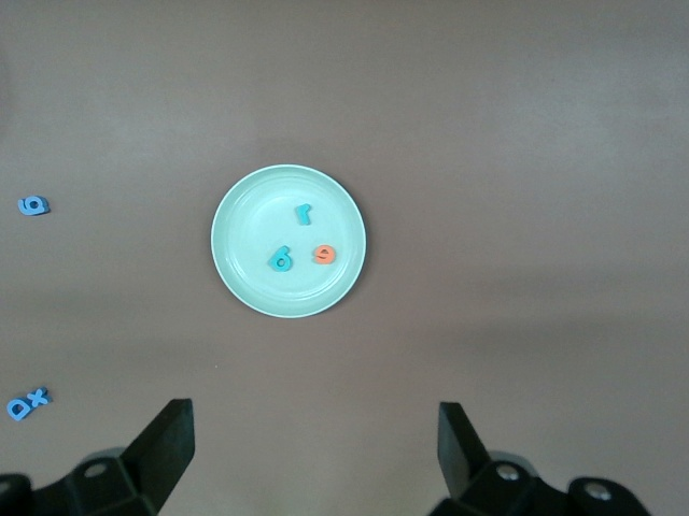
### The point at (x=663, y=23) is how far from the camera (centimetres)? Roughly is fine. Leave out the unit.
51

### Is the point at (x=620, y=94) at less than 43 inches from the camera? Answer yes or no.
yes

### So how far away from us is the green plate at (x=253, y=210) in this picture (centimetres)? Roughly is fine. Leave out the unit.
55

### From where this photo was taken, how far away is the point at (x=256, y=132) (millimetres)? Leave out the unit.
536

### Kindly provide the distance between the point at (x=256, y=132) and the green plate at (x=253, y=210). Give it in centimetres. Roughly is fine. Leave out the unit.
10

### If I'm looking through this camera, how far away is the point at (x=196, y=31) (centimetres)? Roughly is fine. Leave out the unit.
52

